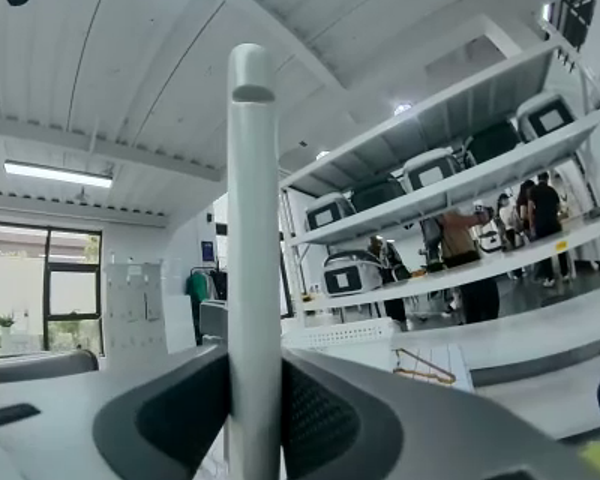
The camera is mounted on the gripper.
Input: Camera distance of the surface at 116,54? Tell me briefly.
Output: The surface at 116,54 is at a depth of 96.6 cm.
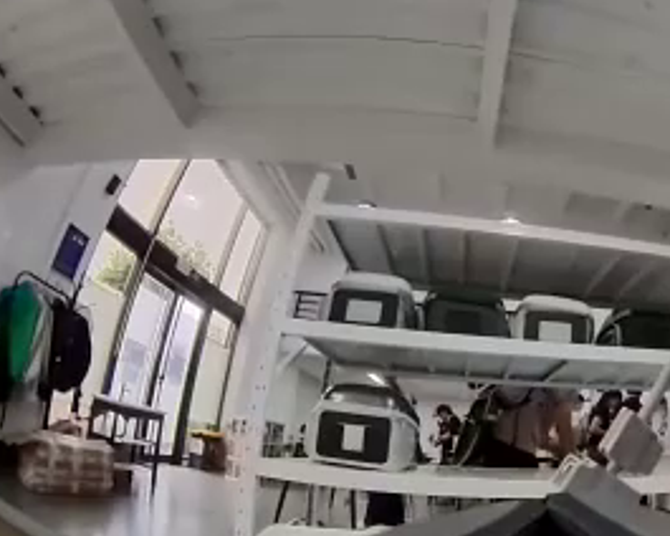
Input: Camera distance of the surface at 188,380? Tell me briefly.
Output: The surface at 188,380 is at a depth of 468.4 cm.
